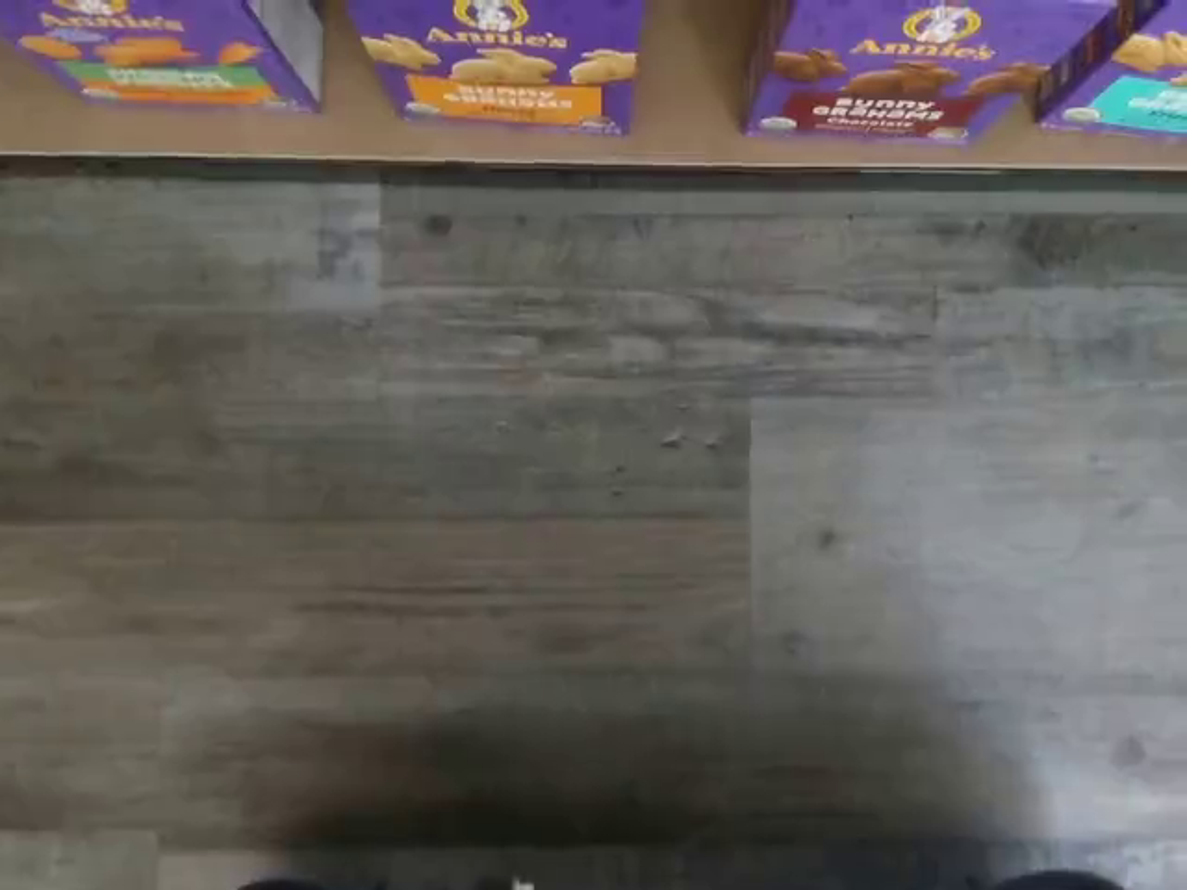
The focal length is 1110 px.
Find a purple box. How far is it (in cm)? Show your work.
Location: (546, 63)
Edges: (379, 67), (635, 67)
Size in pixels = 635 - 379 = 256 px
Physical size ≈ 13.4 cm
Depth = focal length × physical size / size in pixels = 1110 × 13.4 / 256 = 58.1 cm
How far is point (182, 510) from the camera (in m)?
0.736
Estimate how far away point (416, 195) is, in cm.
74.6
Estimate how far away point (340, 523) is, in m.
0.738
